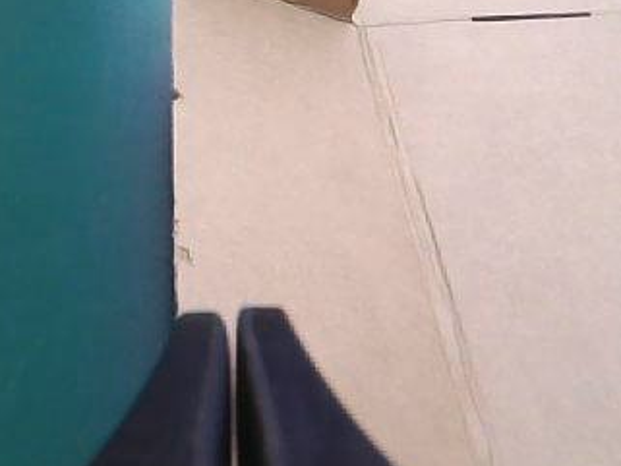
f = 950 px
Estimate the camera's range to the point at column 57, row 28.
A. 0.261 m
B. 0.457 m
B. 0.457 m
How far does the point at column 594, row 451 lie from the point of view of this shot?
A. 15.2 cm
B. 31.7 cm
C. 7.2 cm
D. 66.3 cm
B. 31.7 cm
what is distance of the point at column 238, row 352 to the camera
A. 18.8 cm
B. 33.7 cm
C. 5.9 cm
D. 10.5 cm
D. 10.5 cm
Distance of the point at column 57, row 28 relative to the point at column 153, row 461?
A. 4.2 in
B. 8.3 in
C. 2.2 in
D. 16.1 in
D. 16.1 in
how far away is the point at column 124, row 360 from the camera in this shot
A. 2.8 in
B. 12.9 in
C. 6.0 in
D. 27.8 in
B. 12.9 in
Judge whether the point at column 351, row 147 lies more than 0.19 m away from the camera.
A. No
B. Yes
B. Yes
